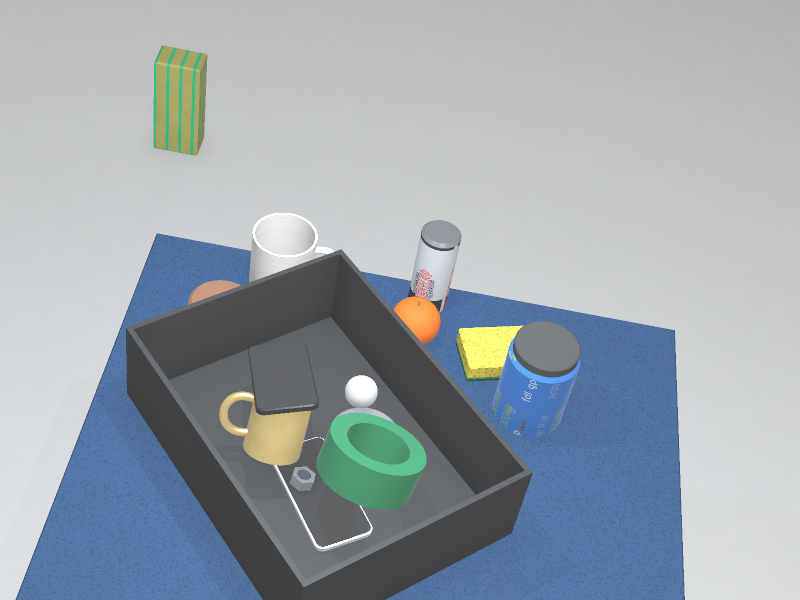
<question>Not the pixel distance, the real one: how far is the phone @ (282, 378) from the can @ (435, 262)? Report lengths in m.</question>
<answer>roughly 0.30m</answer>
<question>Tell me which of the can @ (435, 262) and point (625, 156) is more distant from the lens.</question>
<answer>point (625, 156)</answer>
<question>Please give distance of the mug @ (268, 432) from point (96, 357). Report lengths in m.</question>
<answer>roughly 1.21m</answer>
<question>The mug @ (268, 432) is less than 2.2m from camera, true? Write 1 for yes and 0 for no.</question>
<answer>1</answer>
